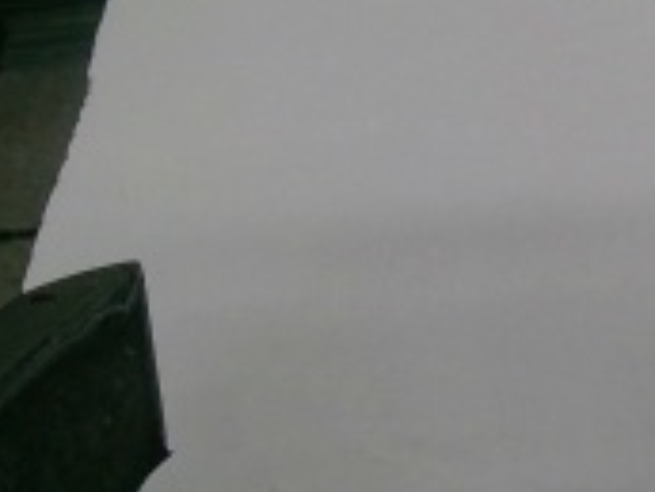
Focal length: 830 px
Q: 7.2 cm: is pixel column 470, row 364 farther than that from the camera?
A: yes
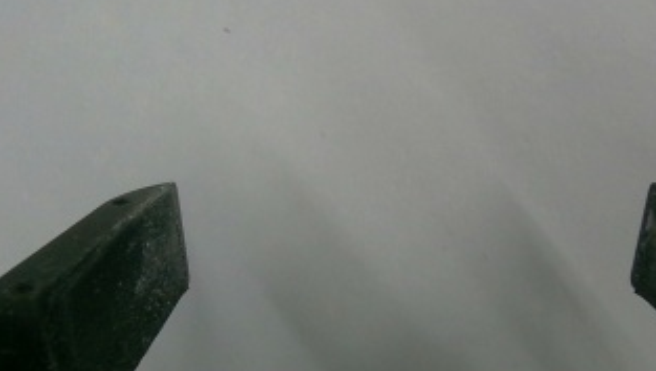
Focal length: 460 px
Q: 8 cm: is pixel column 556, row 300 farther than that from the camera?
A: yes
